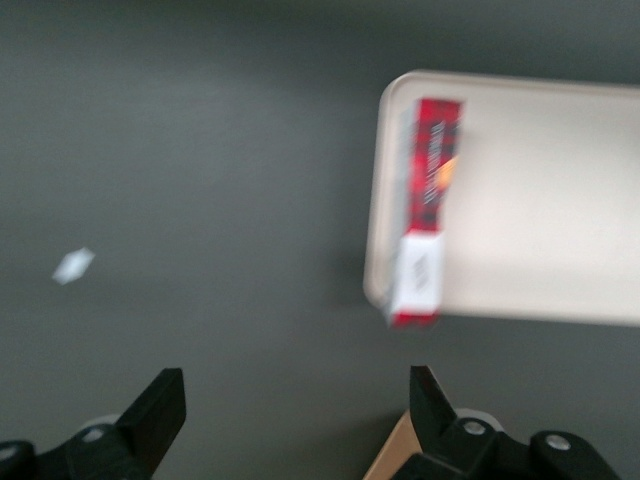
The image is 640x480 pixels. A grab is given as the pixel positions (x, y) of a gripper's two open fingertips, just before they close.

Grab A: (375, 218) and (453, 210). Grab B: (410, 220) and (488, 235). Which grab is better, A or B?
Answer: A

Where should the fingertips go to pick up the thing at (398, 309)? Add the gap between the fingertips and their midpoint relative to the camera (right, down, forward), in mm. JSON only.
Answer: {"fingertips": [[388, 208], [443, 213]], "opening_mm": 56, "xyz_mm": [94, -34, 390]}

